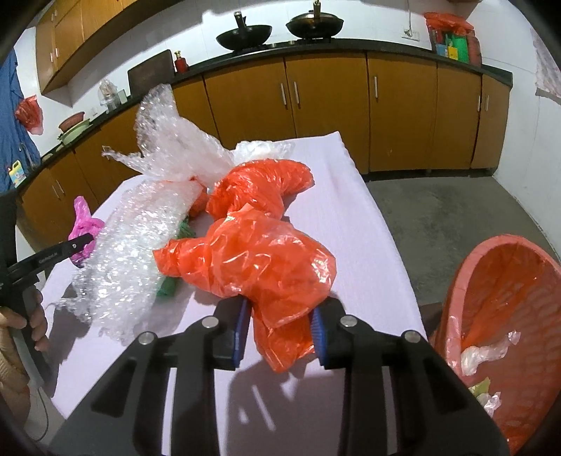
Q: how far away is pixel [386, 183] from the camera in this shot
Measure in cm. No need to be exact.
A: 112 cm
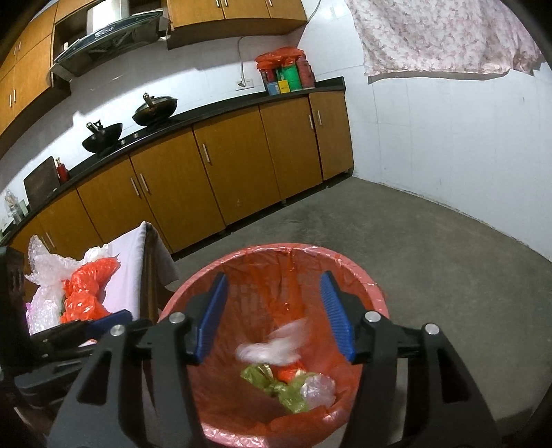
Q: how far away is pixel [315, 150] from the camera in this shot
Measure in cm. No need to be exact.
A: 143 cm
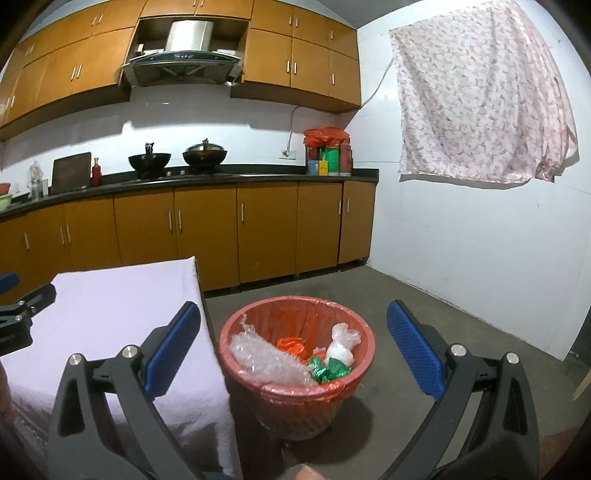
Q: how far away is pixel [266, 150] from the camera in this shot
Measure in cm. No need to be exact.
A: 188 cm
